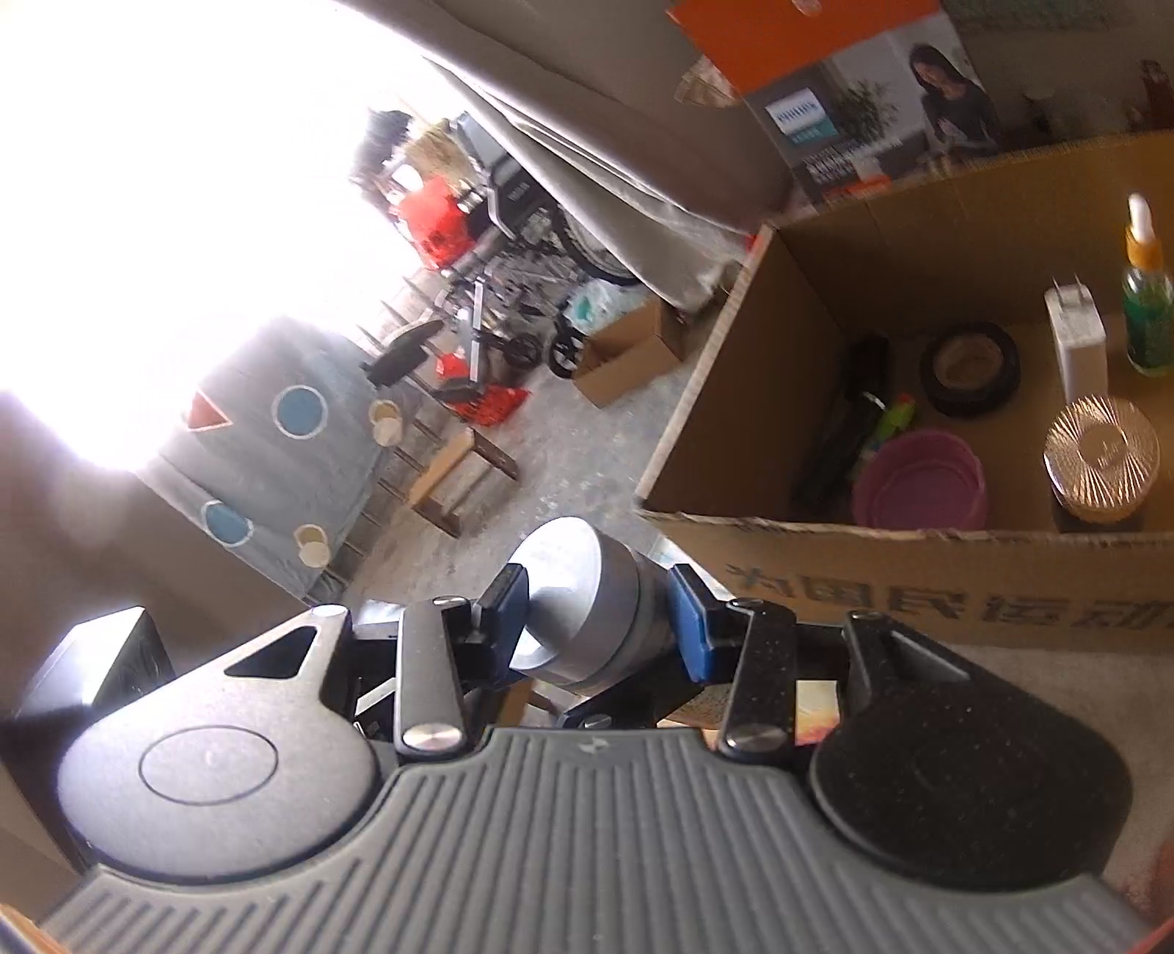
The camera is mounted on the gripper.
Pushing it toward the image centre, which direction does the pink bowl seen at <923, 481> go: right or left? Left
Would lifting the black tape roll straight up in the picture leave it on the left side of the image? No
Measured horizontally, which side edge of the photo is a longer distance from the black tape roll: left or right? Left
